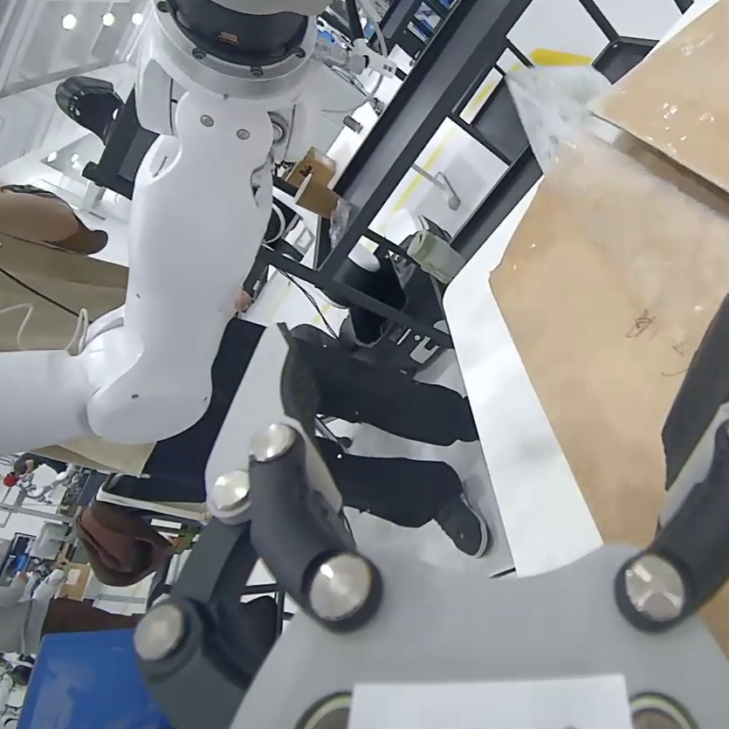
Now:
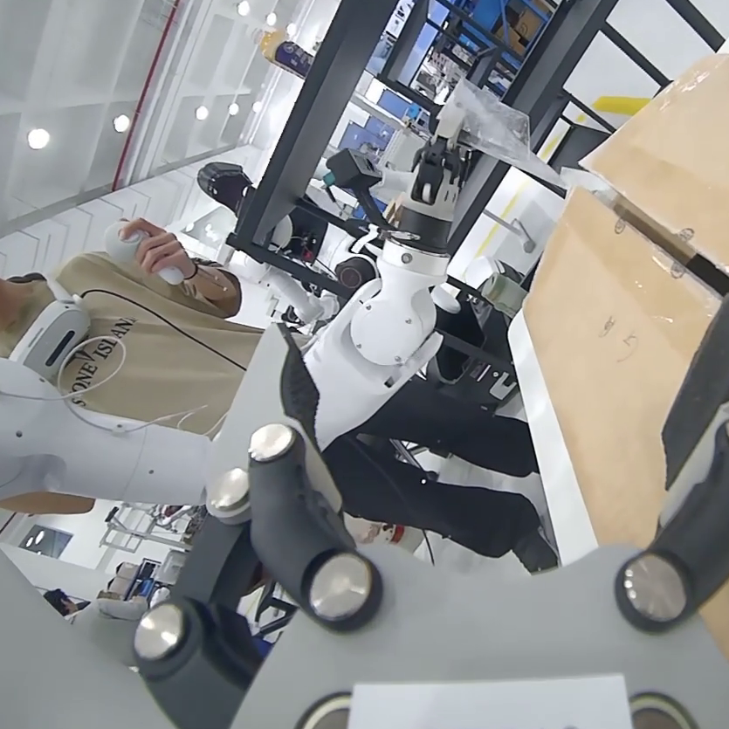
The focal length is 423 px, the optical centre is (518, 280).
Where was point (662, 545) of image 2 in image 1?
on the gripper
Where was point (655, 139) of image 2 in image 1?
[686, 77]
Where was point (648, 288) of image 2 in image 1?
[700, 273]
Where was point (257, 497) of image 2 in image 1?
on the gripper
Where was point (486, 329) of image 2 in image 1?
[408, 290]
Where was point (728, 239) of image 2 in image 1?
out of view
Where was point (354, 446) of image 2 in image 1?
hidden
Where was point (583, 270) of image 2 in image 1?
[584, 239]
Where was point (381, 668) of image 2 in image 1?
on the gripper
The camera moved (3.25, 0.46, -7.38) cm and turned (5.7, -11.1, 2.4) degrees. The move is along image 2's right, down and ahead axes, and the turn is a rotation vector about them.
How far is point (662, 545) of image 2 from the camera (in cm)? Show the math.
In image 1: it moves with the camera, so can't triangulate
Depth: about 6.3 cm
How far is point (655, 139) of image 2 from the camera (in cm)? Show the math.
In image 1: (686, 77)
Lens distortion: too large to triangulate
Depth: about 27.4 cm
